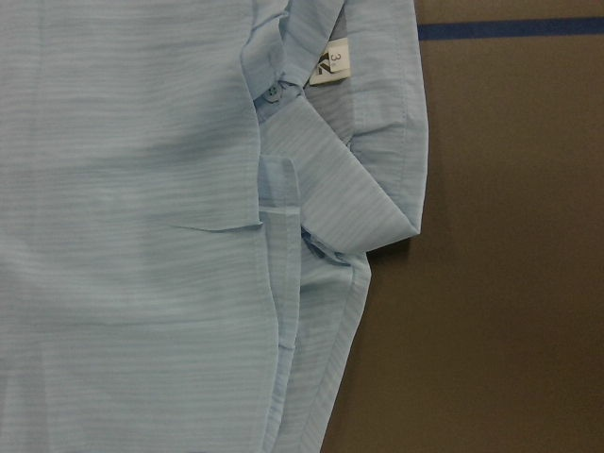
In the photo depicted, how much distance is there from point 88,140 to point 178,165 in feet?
0.206

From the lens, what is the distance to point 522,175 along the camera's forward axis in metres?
0.244

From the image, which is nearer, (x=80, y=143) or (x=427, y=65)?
(x=427, y=65)

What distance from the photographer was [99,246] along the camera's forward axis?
273 mm

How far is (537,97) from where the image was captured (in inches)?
9.66

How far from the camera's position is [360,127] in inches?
9.96

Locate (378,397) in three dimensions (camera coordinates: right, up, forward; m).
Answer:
(0.043, -0.098, 0.247)

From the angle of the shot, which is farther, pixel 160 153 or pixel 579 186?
pixel 160 153

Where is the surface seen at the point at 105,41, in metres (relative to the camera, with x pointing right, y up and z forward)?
(-0.128, 0.118, 0.281)

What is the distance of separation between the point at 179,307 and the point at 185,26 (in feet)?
0.574

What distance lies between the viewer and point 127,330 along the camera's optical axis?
0.881 feet

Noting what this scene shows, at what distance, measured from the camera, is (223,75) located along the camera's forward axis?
26.7 cm

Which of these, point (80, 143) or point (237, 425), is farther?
point (80, 143)

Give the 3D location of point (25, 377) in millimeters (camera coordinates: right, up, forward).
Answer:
(-176, -97, 276)

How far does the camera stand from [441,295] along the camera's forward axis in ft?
0.806

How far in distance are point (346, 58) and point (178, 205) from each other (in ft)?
0.438

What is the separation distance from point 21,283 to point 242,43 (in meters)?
0.208

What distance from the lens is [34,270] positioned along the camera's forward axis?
0.919 feet

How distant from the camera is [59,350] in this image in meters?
0.274

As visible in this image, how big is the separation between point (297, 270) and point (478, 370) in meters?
0.114

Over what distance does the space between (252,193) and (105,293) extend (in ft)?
0.366
